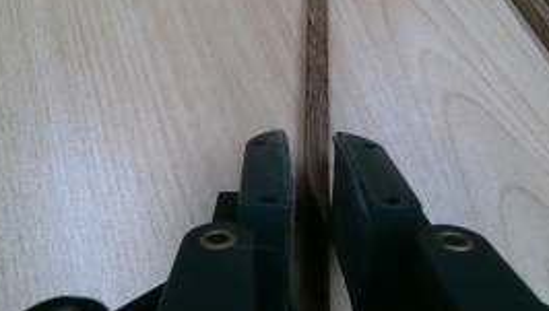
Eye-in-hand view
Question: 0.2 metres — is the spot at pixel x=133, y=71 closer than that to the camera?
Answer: yep

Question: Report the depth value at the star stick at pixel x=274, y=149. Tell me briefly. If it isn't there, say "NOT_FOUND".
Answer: NOT_FOUND

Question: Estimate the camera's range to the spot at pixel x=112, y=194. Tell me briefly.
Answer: Its depth is about 0.113 metres.

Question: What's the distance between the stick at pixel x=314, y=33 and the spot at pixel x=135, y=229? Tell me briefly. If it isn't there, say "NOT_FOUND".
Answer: ~0.076 metres

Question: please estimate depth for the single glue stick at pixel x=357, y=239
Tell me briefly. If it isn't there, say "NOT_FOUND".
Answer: NOT_FOUND

